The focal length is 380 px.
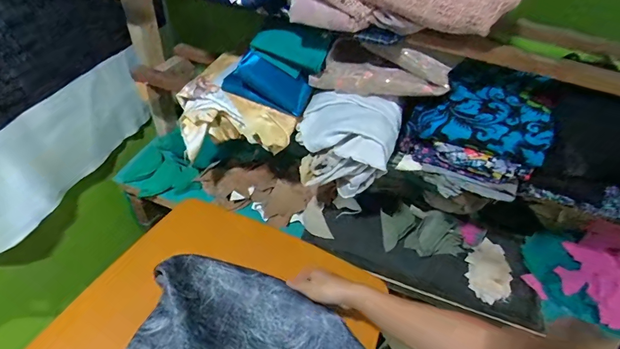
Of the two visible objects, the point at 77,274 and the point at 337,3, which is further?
the point at 77,274

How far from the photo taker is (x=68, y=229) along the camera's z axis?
100.4cm

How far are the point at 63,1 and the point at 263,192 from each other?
580 mm

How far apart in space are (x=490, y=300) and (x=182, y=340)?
63.3 cm

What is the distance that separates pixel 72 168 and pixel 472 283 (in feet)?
3.152

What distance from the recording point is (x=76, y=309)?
70.2 centimetres

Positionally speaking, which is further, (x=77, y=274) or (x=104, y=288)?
(x=77, y=274)

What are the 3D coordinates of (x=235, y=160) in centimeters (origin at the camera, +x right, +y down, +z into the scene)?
(-20.4, -3.8, 103.5)

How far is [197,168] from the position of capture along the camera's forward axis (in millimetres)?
1010

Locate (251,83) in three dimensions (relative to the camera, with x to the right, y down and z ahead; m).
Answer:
(-0.109, -0.169, 0.703)

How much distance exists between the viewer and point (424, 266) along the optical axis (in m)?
0.850

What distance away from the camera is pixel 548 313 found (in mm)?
798

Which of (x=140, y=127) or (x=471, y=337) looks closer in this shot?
(x=471, y=337)

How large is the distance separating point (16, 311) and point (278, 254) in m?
0.681

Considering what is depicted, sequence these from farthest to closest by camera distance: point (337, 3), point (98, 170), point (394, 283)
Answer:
point (98, 170) > point (394, 283) > point (337, 3)

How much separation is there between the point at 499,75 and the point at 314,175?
0.368 metres

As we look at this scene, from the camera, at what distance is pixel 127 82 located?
3.217 feet

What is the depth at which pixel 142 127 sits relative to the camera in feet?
3.695

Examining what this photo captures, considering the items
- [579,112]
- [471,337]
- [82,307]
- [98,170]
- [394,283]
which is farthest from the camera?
[98,170]

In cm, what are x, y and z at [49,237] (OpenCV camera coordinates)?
(-66.7, 16.2, 96.8)

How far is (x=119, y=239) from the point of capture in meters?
1.105

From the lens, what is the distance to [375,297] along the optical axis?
51.7 centimetres

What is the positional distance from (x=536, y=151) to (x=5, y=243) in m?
1.042
